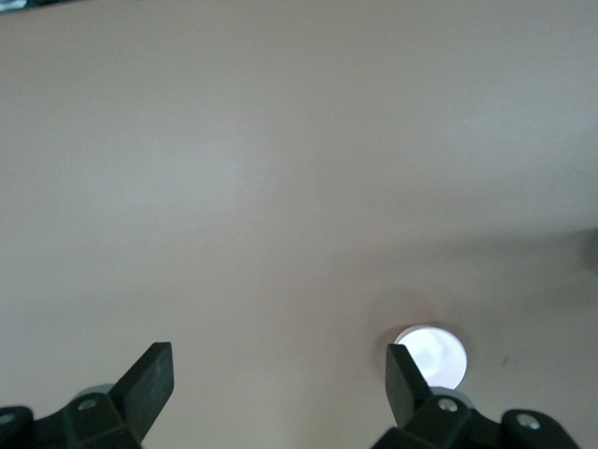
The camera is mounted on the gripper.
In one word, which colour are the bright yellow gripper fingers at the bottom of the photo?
Black
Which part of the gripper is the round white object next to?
The right finger
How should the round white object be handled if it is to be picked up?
It should be grasped gently by its sides, as its material is uncertain.
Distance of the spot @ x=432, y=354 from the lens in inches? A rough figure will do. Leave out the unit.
24
